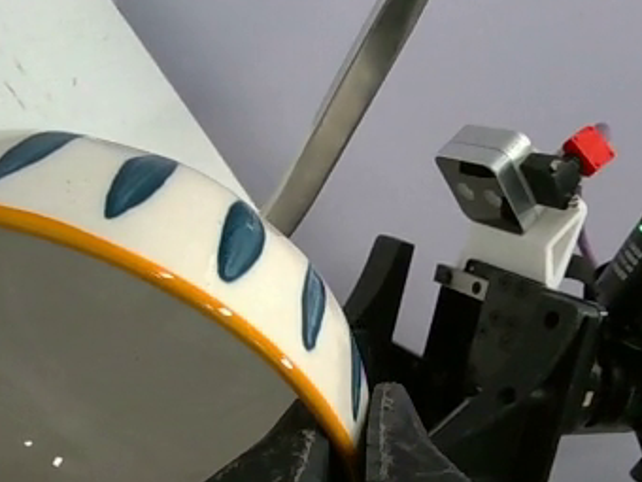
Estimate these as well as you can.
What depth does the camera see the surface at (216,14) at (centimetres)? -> 60.8
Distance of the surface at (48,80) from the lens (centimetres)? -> 44.2
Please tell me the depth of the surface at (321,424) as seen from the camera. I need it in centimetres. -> 11.3
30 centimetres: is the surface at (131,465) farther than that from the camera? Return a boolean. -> False
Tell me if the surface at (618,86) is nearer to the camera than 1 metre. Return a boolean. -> True
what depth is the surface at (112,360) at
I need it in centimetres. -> 16.2
